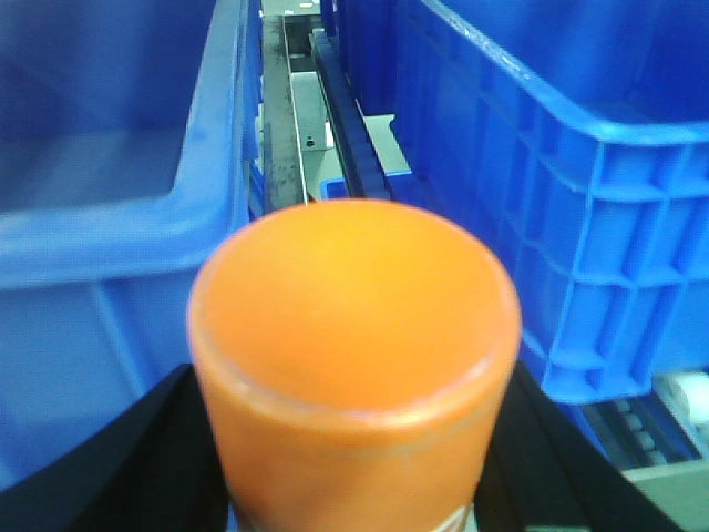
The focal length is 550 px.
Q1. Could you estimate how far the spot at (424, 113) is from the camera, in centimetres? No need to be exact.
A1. Around 45 cm

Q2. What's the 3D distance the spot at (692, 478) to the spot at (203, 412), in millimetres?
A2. Around 239 mm

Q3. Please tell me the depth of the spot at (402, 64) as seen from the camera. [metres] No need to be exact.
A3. Around 0.49 m

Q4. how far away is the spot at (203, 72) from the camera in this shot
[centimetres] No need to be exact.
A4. Around 25 cm

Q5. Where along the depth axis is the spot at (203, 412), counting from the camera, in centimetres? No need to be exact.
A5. Around 9 cm

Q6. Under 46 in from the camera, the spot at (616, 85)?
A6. Yes

